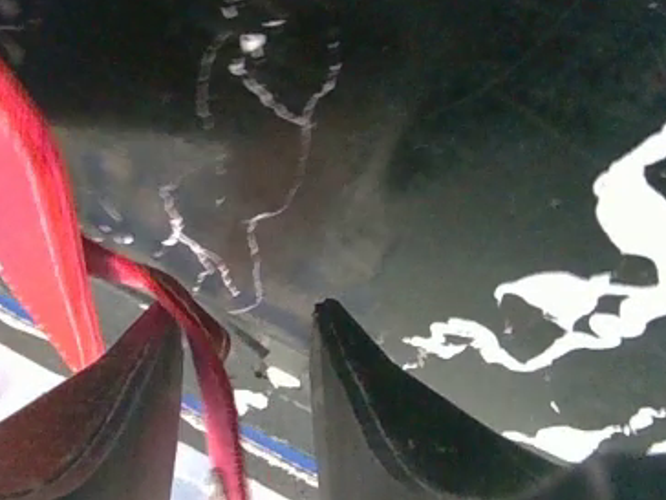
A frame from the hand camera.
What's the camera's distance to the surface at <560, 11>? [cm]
9.7 cm

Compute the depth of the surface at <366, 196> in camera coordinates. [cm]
14.4 cm

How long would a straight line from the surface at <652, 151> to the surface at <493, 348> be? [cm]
7.1 cm

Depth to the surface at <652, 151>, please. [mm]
110 mm

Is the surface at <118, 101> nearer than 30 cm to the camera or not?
yes

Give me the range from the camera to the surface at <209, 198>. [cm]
16.7 cm

